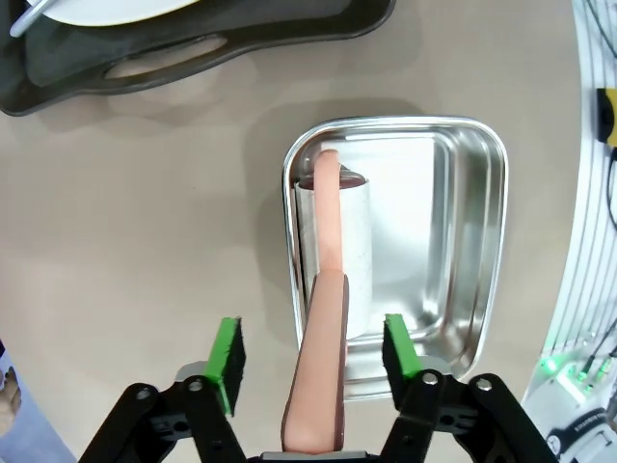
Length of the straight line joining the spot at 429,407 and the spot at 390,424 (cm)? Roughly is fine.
28 cm.
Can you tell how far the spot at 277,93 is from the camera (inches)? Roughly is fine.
8 in.
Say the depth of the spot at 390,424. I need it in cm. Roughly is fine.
32 cm.
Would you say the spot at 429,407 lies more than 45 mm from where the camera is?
Yep.
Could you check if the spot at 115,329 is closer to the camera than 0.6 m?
Yep.
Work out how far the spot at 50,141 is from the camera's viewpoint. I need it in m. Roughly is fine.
0.21 m.
